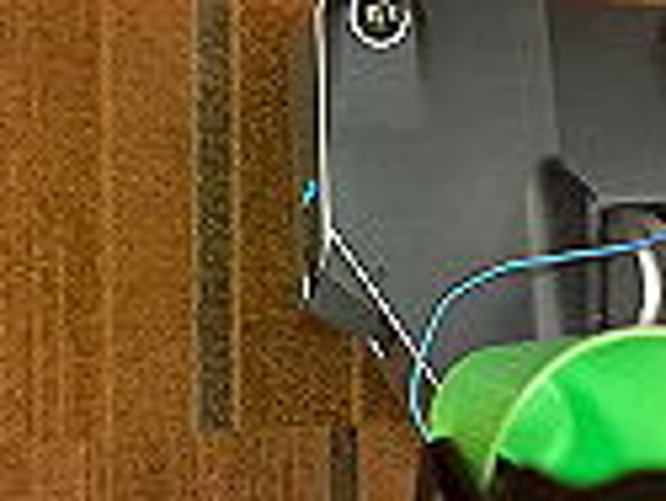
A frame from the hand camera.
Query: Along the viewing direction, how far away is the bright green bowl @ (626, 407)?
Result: The depth is 16.0 centimeters.
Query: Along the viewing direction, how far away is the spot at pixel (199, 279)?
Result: The depth is 67.9 centimeters.
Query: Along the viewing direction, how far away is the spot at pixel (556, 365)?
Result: The depth is 13.3 centimeters.
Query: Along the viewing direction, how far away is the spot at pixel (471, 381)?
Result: The depth is 16.0 centimeters.
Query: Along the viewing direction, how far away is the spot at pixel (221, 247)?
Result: The depth is 68.1 centimeters.
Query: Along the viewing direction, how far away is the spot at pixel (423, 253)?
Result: The depth is 40.8 centimeters.
